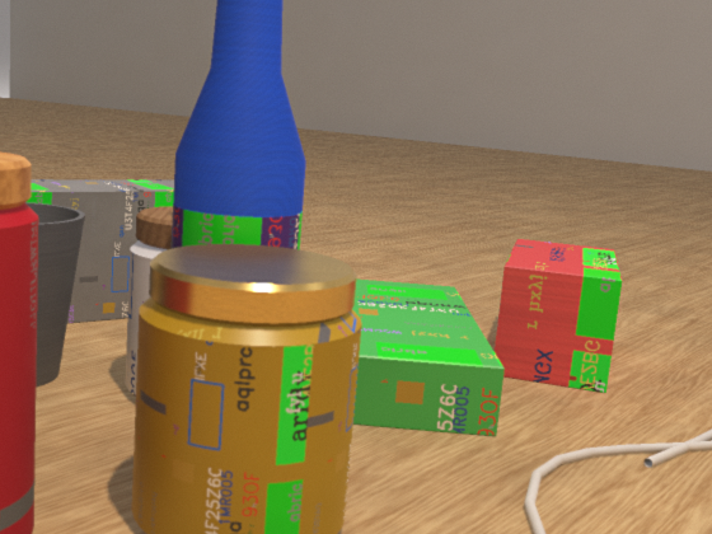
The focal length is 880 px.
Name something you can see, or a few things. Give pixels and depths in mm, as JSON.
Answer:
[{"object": "box", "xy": [558, 314], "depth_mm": 553}]

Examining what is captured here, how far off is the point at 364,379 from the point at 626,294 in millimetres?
477

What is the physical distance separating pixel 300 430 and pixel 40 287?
21.3 cm

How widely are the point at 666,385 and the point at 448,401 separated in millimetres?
194

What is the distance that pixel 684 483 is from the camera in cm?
43.1

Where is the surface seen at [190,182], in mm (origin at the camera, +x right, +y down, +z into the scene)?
(-72, -37, 379)

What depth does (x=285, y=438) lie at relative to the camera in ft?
0.995

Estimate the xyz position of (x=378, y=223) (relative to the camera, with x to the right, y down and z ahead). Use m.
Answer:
(0.030, -0.060, 1.197)

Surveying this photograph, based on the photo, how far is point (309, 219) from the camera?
1181 mm

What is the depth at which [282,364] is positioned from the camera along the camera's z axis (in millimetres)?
297

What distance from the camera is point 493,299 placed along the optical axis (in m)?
0.791

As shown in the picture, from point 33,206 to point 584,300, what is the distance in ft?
1.103

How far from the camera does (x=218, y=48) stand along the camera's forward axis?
1.249ft

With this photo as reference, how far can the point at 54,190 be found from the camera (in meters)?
0.575

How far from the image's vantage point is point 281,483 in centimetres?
30.7
